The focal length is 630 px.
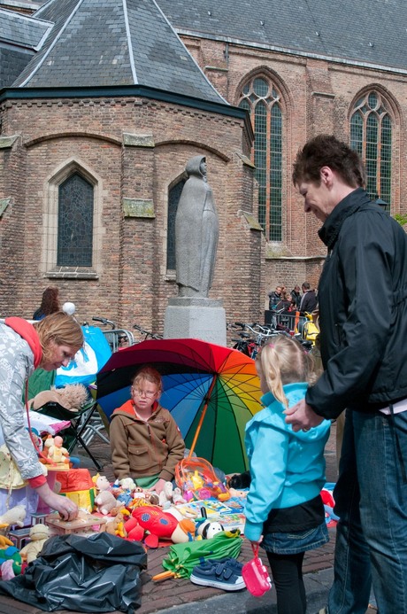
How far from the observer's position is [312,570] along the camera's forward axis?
12.2 ft

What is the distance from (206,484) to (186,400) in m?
0.71

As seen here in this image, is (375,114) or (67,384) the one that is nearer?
(67,384)

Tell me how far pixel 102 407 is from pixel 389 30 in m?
31.4

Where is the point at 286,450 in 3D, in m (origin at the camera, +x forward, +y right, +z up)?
(2.63, 0.35, -0.60)

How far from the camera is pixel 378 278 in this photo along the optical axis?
87.8 inches

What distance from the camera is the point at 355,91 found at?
28672 mm

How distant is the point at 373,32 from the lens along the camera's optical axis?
30906 mm

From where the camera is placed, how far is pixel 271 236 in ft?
88.4

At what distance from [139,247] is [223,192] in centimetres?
345

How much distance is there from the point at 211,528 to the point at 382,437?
2.21 m

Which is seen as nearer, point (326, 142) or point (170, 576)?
point (326, 142)

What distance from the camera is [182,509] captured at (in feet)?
14.8

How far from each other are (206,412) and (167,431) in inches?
15.2

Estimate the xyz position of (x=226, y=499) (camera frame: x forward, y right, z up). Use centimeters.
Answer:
(502, 18, -153)

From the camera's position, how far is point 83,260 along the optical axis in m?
16.9

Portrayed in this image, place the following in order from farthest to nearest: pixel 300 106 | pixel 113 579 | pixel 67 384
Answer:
pixel 300 106 > pixel 67 384 > pixel 113 579

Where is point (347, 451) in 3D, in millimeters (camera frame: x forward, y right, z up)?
(2678, 610, -612)

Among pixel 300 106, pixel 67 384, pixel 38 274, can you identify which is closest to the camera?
pixel 67 384

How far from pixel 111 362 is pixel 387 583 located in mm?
3408

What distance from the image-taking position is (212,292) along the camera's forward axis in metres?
17.5

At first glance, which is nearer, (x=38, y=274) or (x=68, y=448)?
(x=68, y=448)

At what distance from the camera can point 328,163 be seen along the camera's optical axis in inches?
100
